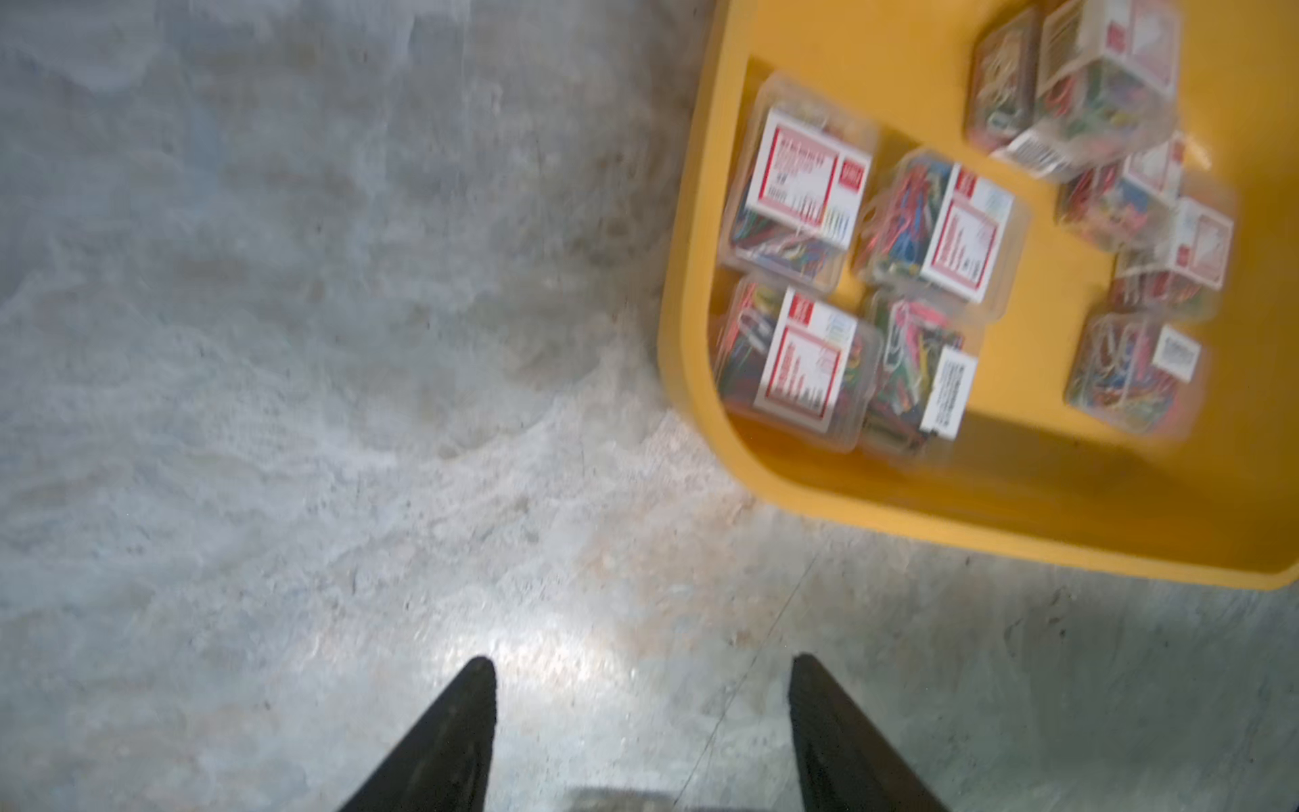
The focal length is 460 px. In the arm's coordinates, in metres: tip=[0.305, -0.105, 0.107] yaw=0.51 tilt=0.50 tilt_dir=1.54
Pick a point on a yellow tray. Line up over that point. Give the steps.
Yellow tray: pixel (1062, 492)
Where the gripper would land: (577, 534)
Offset right in the picture ≈ 0.282 m
Offset up in the picture ≈ -0.001 m
Picture right, in the arm's axes = (cos(yaw), sin(yaw)) = (cos(0.51), sin(0.51)) = (0.873, 0.488)
Picture up, in the arm's axes = (-sin(yaw), cos(yaw)) = (-0.488, 0.873)
Move = offset right × picture right + offset up × picture up = 0.282 × (0.873, 0.488) + (-0.001) × (-0.488, 0.873) = (0.247, 0.137) m
New position = tip + move = (0.305, -0.105) + (0.247, 0.137) = (0.552, 0.032) m
Length of the move = √(0.247² + 0.137²) = 0.282 m
Lined up already (within 0.02 m)? 0.282 ≥ 0.02, so no
